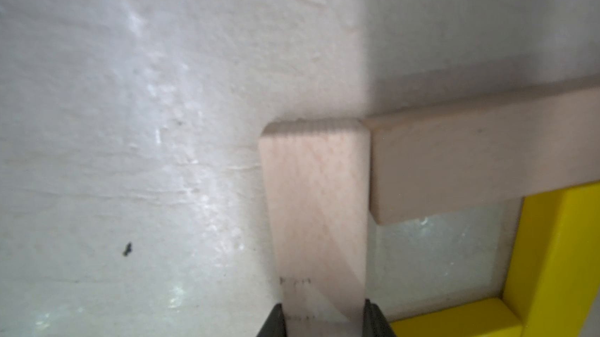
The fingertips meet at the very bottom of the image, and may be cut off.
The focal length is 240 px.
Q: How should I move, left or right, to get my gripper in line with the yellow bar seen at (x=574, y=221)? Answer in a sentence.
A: Relative to my fingers, the yellow bar seen at (x=574, y=221) is on my right.
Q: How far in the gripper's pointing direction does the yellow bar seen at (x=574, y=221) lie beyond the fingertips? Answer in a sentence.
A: The remaining forward travel before the fingers are even with the yellow bar seen at (x=574, y=221) is 0.7 cm.
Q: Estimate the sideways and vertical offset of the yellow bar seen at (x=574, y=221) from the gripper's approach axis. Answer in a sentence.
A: Move the gripper 8.6 cm to the right and 4.2 cm up.
